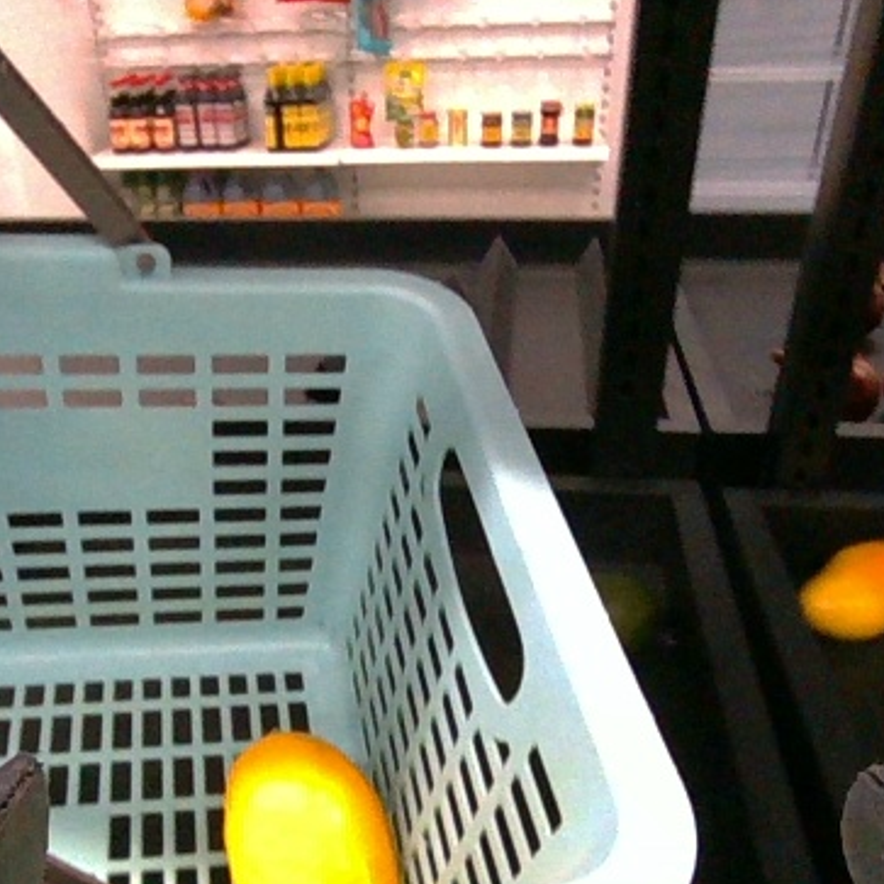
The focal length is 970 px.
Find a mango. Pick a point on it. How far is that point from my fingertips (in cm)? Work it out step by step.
Where the fingertips would meet: at (442, 797), depth ≈ 10.0 cm
Mango: at (310, 821), depth ≈ 36.5 cm
Forward = object depth - fingertip depth = 36.5 - 10.0 = 26.5 cm
Right of the fingertips ≈ -2.9 cm
Down from the fingertips ≈ 6.9 cm
Straight-line distance = √(forward² + right² + down²) = √(26.5² + (-2.9)² + 6.9²) = 27.5 cm
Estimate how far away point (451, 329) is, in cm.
36.8
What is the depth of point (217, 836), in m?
0.407
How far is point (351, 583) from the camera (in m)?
0.464
